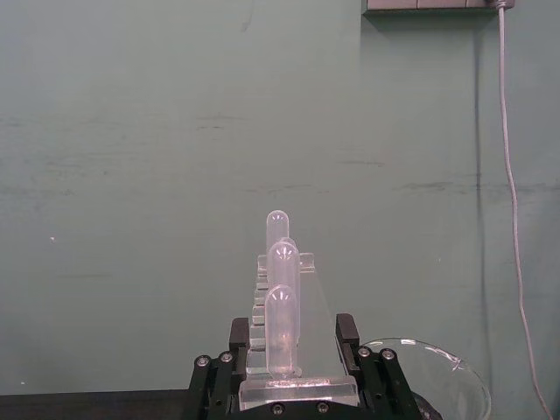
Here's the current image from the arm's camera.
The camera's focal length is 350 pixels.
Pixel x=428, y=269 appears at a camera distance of 725 millimetres.
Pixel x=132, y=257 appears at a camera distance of 721 millimetres.
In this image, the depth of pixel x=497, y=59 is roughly 638 millimetres.
